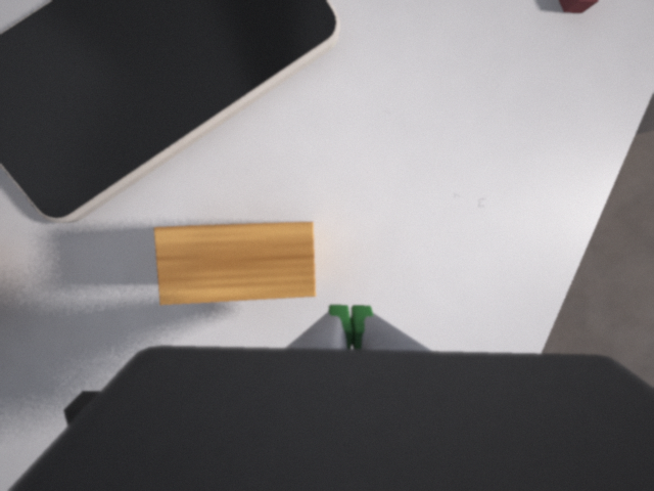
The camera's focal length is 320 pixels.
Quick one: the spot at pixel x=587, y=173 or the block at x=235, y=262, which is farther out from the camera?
spot at pixel x=587, y=173
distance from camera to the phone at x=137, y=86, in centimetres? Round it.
13
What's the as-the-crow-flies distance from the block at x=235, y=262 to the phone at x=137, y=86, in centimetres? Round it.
9
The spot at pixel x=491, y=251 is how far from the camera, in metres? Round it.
0.16
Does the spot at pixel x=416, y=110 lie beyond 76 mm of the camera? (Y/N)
Y
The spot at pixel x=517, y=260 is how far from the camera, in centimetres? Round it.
16
